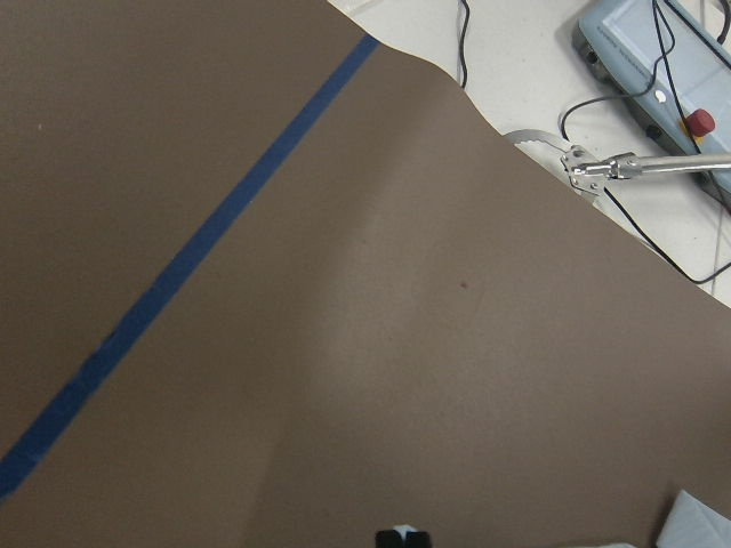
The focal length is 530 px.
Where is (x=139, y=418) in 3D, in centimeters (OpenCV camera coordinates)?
(-8.6, 5.4, 20.1)

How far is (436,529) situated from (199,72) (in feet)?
0.81

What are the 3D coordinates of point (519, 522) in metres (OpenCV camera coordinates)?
(0.071, 0.114, 0.247)

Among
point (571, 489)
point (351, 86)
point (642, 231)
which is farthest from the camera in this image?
point (642, 231)

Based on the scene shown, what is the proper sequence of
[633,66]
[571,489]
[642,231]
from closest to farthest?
1. [571,489]
2. [642,231]
3. [633,66]

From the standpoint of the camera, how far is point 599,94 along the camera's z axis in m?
0.60

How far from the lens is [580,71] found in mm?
606

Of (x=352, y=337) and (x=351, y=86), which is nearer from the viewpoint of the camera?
(x=352, y=337)

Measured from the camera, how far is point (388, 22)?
19.94 inches

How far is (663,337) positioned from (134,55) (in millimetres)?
343

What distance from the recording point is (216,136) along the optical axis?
262 millimetres

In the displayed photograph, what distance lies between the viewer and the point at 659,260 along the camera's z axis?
0.36 metres

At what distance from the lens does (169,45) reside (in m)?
0.27

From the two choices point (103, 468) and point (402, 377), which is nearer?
point (103, 468)

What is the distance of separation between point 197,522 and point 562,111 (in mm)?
530

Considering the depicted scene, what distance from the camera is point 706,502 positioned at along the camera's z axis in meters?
0.30

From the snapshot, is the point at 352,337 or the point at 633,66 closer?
the point at 352,337

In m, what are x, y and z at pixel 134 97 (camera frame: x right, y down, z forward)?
(-0.110, -0.085, 0.252)

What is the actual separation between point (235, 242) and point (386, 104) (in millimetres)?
133

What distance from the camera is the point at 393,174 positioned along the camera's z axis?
0.976 ft

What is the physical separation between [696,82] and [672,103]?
0.08m

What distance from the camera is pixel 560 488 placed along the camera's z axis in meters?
0.26

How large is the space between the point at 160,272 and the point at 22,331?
0.179ft
